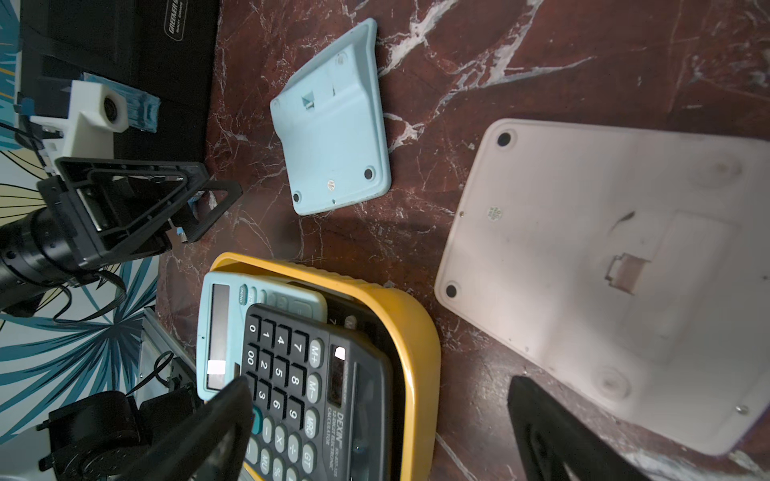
Query: Please find the distance between the topmost light blue calculator seen at column 231, row 291 and the gripper's fingertips. I need it in inches.
Result: 8.6 inches
Query: Robot self-check: advance 6 inches in gripper direction; still short of the black calculator seen at column 317, row 369? (Y/N)
Result: N
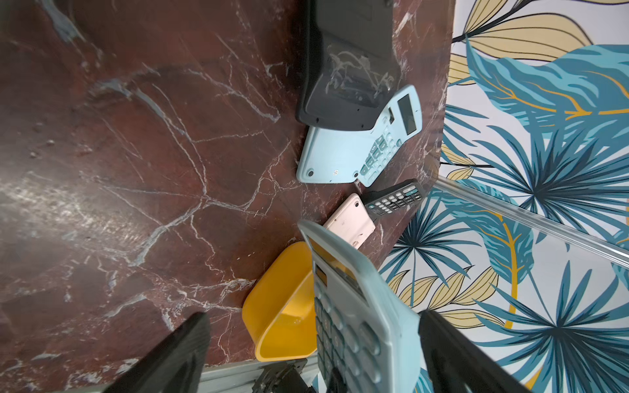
Query: Please find the distance between the black calculator seen at column 381, row 202 and the gripper's fingertips. I need it in inches.
Result: 14.6 inches
Query: Robot self-check: advance 6 inches in gripper direction; still short of the pale pink case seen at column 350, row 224? (Y/N)
Result: Y
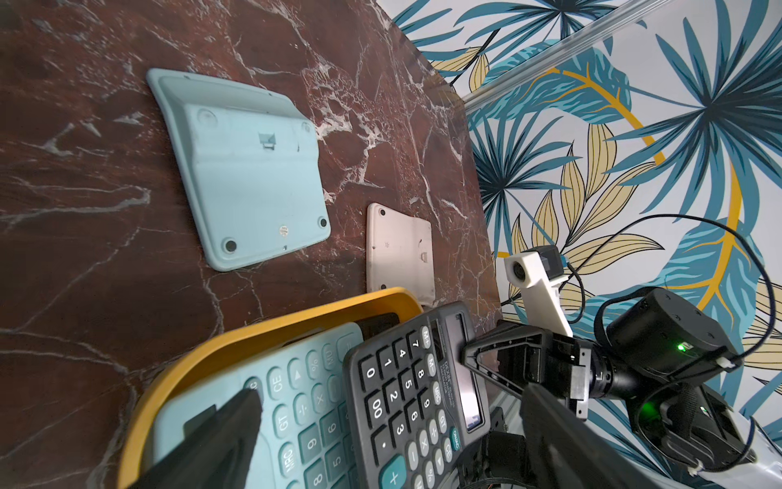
Query: Please find the distance between the black calculator and the gripper's fingertips. I need it in inches.
Result: 5.0 inches
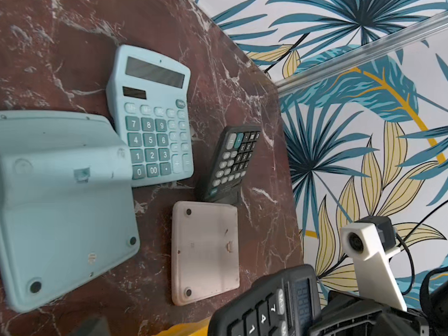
Query: Please find the distance between the pale pink case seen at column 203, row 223 and the gripper's fingertips. I need it in inches.
Result: 11.5 inches
